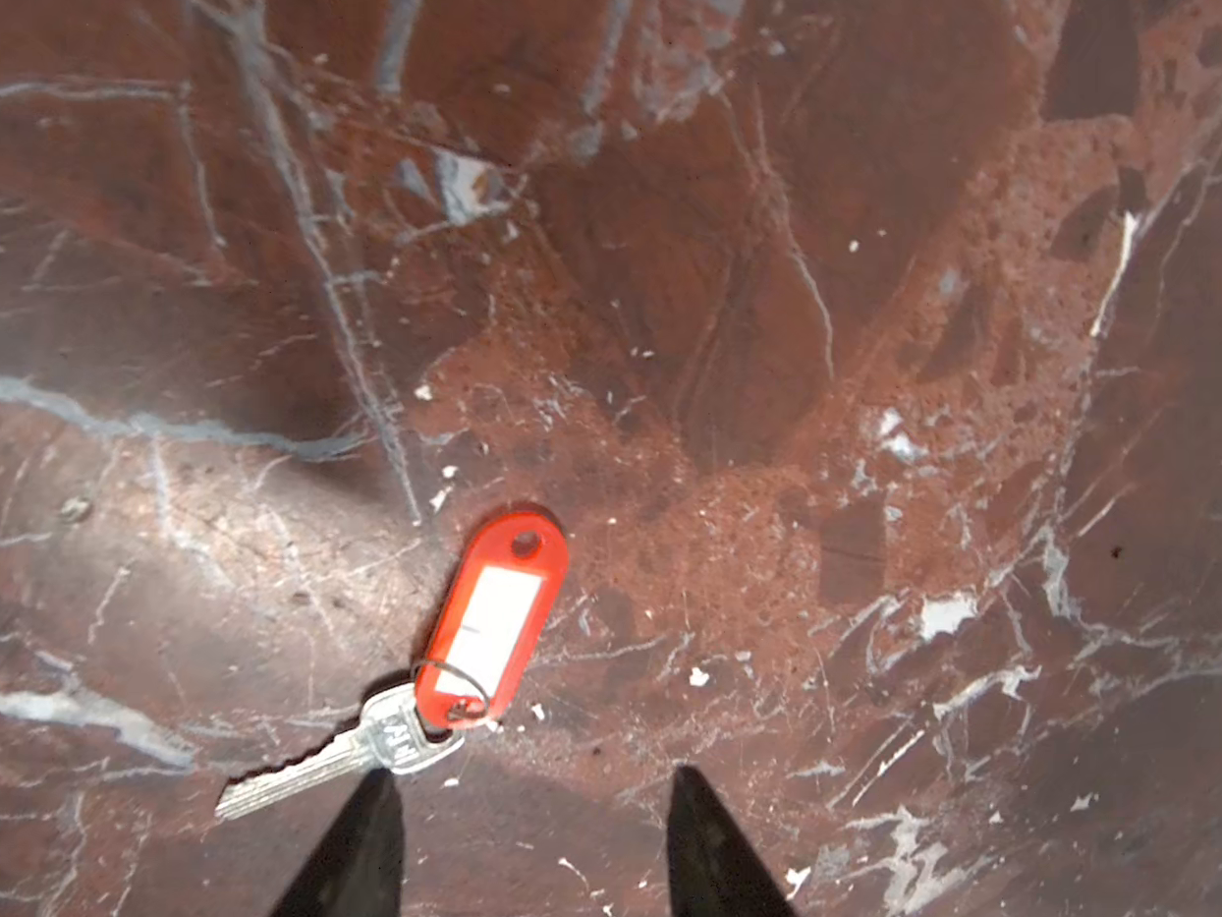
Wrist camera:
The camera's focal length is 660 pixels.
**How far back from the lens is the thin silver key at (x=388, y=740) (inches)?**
5.7 in

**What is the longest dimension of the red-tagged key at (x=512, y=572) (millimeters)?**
51 mm

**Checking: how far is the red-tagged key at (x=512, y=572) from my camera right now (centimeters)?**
13.4 cm

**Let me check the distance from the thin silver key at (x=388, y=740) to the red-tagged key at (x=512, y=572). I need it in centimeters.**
4.7 cm

